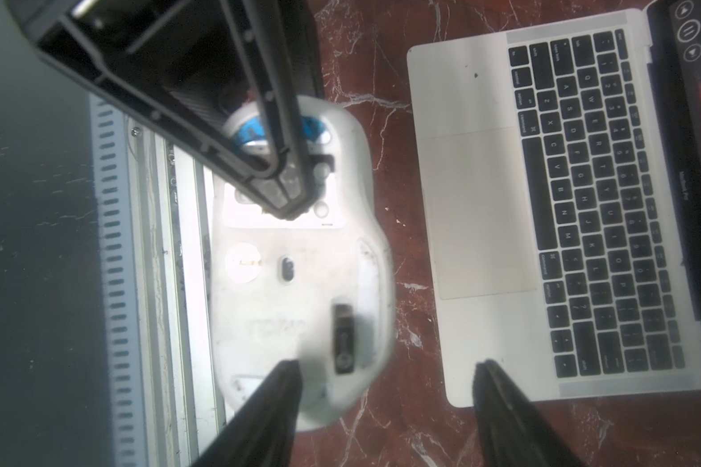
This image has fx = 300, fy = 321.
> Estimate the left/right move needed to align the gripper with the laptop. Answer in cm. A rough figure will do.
20 to the right
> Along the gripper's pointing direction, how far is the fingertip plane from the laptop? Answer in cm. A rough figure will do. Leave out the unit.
20
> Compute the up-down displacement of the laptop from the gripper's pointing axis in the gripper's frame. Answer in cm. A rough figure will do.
2 up
